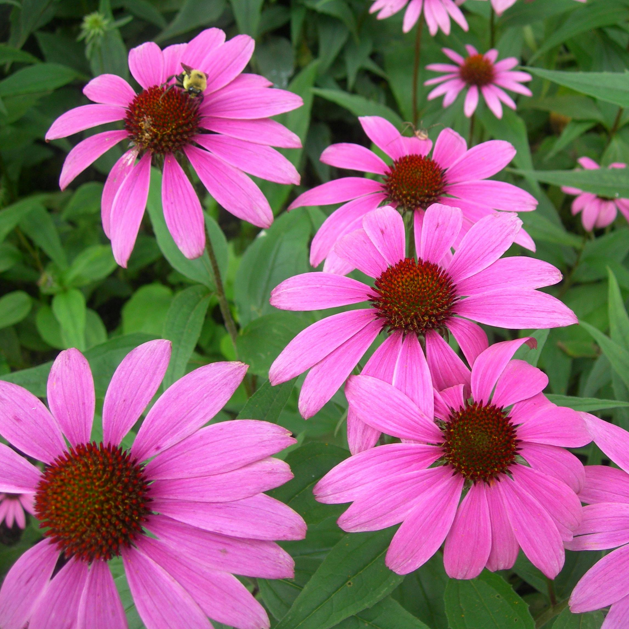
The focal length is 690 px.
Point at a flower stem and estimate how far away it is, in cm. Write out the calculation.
Location: (221, 291)
Edge pixels: (204, 224), (235, 347)
Size in pixels = sqrt((235 - 204)^2 + (347 - 224)^2) = 127 px
Actual size ≈ 4.9 cm
Depth = focal length * actual size / size in pixels = 690 * 4.9 / 127 = 26.6 cm
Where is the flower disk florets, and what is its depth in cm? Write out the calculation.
Location: (93, 501)
Edge pixels: (71, 557), (113, 445)
Size in pixels = sqrt((113 - 71)^2 + (557 - 445)^2) = 120 px
Actual size ≈ 3.2 cm
Depth = focal length * actual size / size in pixels = 690 * 3.2 / 120 = 18.4 cm
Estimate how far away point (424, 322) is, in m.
0.202
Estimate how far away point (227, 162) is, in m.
0.229
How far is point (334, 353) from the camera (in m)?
0.201
